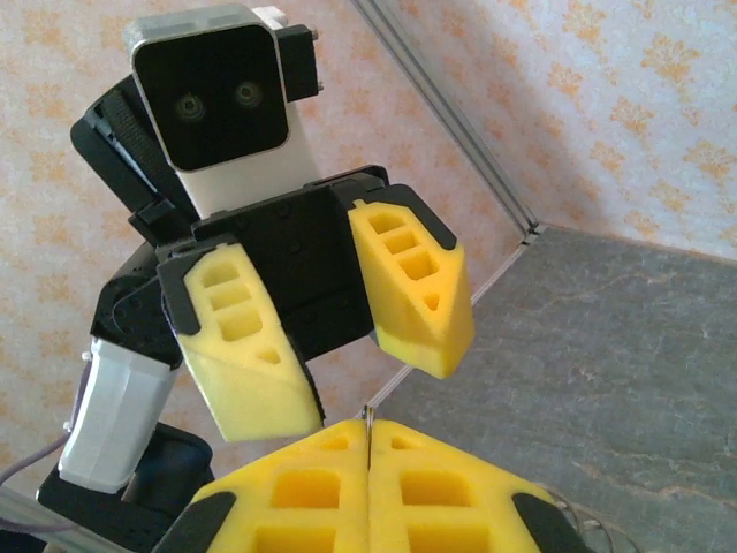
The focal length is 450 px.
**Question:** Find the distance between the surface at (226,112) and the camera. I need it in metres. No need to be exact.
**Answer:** Close to 0.14 metres.

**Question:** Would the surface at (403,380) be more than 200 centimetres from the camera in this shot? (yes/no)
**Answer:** no

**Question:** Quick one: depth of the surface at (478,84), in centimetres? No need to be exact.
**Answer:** 71 centimetres.

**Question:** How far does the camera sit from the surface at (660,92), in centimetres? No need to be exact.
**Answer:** Depth: 46 centimetres.

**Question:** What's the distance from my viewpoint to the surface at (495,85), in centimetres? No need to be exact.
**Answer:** Maybe 67 centimetres.

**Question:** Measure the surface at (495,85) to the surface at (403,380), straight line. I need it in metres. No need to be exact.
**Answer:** It's about 0.52 metres.

